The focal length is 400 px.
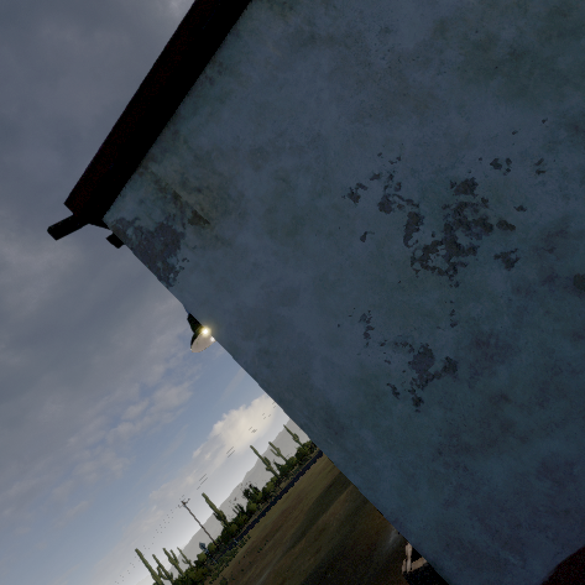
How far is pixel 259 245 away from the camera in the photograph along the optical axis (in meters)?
2.33

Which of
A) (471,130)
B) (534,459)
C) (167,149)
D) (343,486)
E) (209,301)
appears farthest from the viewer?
(343,486)

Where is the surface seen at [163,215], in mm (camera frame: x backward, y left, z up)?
(-2544, 832, 493)

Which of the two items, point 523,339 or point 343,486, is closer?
point 523,339

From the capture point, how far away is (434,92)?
2.09 metres

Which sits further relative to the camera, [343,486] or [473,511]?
[343,486]

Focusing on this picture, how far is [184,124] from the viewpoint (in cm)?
254

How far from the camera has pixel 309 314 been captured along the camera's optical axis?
2.22 metres

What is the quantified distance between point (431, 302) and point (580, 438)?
34.7 inches

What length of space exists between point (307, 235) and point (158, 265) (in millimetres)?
999

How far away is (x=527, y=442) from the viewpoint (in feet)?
6.12

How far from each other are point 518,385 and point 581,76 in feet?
4.73

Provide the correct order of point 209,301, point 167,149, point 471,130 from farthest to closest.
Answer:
1. point 167,149
2. point 209,301
3. point 471,130

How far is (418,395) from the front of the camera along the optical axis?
6.62 ft

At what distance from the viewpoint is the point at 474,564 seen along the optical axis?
1892 millimetres

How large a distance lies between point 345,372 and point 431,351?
449 mm

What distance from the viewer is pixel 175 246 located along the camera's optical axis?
251 centimetres

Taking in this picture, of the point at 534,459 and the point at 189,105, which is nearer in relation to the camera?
the point at 534,459

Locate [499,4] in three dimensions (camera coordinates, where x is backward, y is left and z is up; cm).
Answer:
(-203, -100, 139)

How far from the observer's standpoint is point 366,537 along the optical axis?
7.99m

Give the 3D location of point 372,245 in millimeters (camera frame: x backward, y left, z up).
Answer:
(-2135, -423, 248)

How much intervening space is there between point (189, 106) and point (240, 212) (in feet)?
2.56

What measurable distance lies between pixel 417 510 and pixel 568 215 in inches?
62.4
